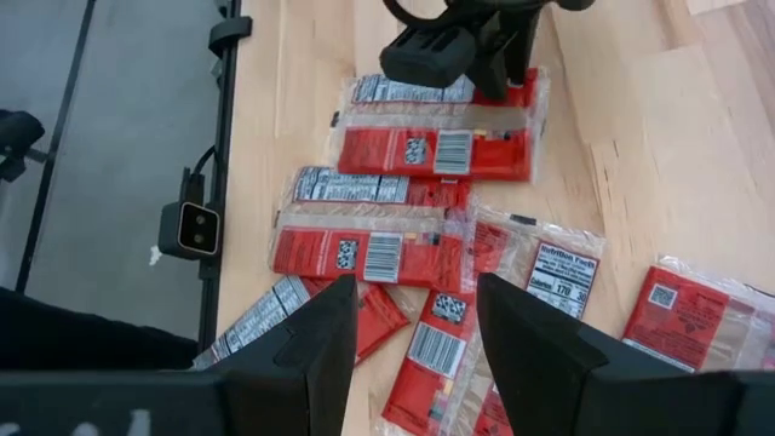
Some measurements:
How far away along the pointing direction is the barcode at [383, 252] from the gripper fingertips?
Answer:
0.180m
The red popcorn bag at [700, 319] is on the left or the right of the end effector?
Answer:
right
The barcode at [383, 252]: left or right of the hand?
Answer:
left
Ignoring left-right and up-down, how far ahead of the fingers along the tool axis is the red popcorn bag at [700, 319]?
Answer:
0.106m
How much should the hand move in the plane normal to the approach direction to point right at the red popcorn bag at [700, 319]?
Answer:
right 0.184m, down 0.083m
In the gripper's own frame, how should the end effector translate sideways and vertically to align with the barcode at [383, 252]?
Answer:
left 0.011m, down 0.073m
